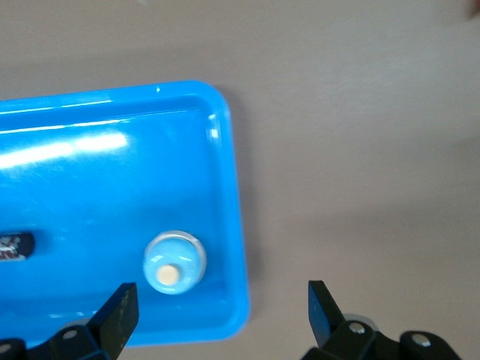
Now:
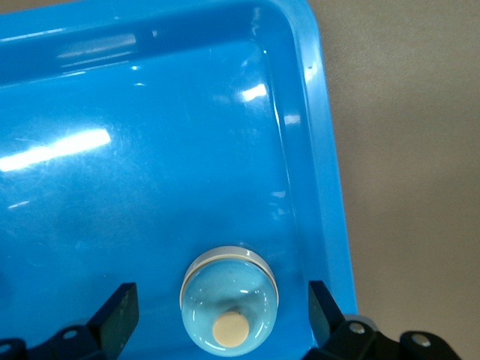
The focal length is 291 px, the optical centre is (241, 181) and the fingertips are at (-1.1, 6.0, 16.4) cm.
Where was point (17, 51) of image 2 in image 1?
[68, 112]
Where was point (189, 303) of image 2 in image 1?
[148, 259]
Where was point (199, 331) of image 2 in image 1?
[151, 274]
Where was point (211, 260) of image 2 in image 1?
[165, 237]
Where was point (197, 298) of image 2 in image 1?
[153, 257]
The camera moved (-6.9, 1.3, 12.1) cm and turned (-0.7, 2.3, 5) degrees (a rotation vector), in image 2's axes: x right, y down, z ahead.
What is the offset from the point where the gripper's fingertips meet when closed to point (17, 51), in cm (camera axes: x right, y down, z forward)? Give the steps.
Same point in image 1: (68, 112)
Lens distortion: small
Without the rotation = (68, 112) rotated by (0.7, -2.3, -5) degrees = (46, 123)
Disparity in y = 123 − 51 = 72 px
Pixels from centre = 123 − 181 = -58 px
Depth = (focal length × move down − pixels from centre × move ahead) / disparity = (291 × 1.3 − (-58) × 12.1) / 72 = (378.3 − (-701.8)) / 72 = 1080.1 / 72 = 15.0 cm
Right of the camera ≈ -11.7 cm
Down from the camera ≈ -6.8 cm
From the fingertips = (right, down, depth) − fingertips = (-11.7, -6.8, 15.0) − (-1.1, 6.0, 16.4) = (-10.6, -12.8, -1.4) cm
Between the fingers? no
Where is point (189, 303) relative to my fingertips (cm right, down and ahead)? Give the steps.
Same point in image 1: (148, 259)
Lens distortion: small
Without the rotation = (148, 259) rotated by (0.7, -2.3, -5) degrees = (142, 265)
Disparity in x = 142 − 189 = -47 px
Pixels from centre = 142 − 241 = -99 px
Depth = (focal length × move right − pixels from centre × move ahead) / disparity = (291 × (-6.9) − (-99) × 12.1) / (-47) = (-2007.9 − (-1197.9)) / (-47) = -810 / (-47) = 17.2 cm
Right of the camera = (x − centre x) × depth / focal length = (189 − 241) × 17.2 / 291 = -3.1 cm
Down from the camera = (y − centre y) × depth / focal length = (303 − 181) × 17.2 / 291 = 7.2 cm
From the fingertips = (right, down, depth) − fingertips = (-3.1, 7.2, 17.2) − (-1.1, 6.0, 16.4) = (-2.0, 1.2, 0.8) cm
Between the fingers? maybe
